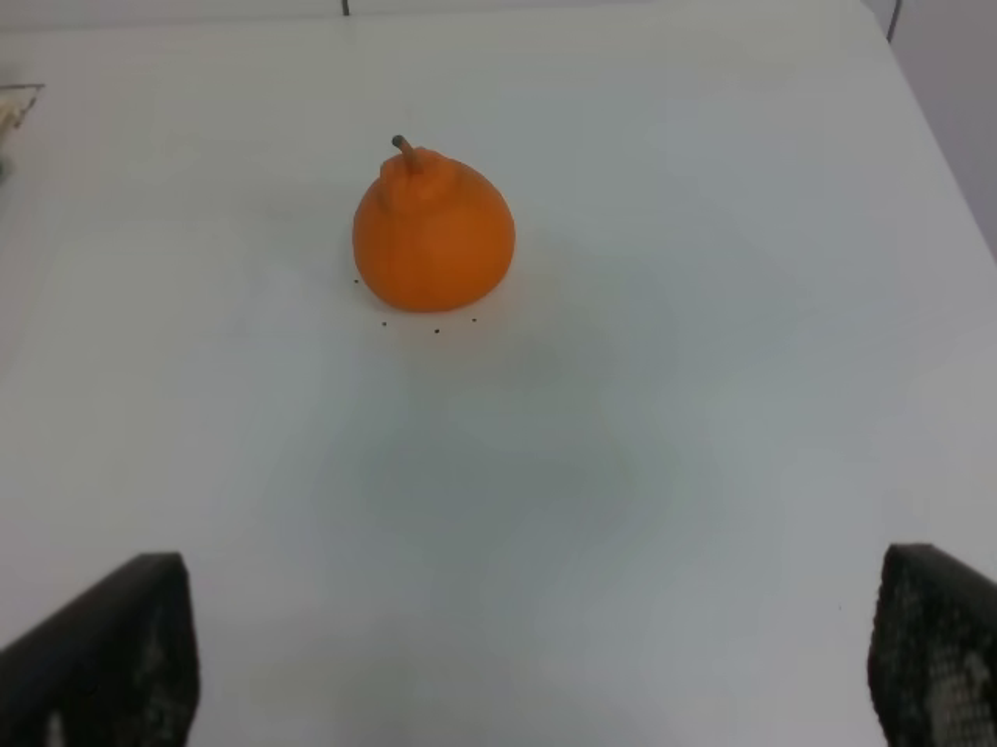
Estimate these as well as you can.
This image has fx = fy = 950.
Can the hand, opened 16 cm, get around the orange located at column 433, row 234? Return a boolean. True
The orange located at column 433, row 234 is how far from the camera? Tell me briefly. 46.3 cm, roughly.
